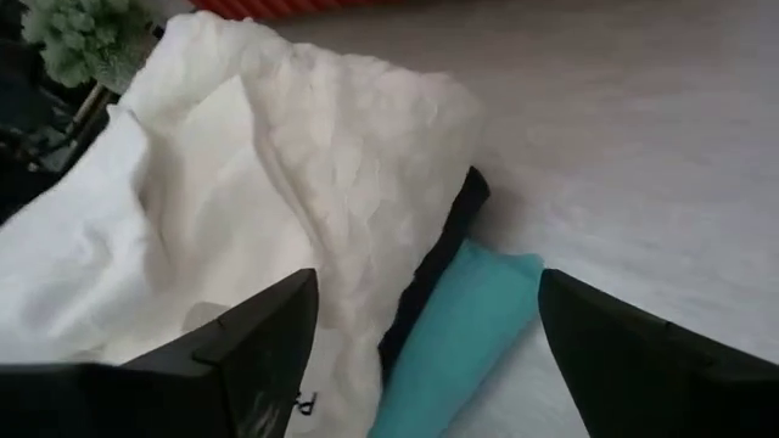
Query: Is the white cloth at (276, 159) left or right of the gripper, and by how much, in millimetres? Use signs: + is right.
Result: -54
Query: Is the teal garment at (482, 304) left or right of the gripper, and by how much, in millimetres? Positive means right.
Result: 29
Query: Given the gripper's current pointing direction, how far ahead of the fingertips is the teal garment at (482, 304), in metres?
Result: 0.05
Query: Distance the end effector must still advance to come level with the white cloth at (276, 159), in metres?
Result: 0.05
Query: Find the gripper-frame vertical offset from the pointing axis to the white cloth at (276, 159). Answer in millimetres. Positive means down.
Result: -25
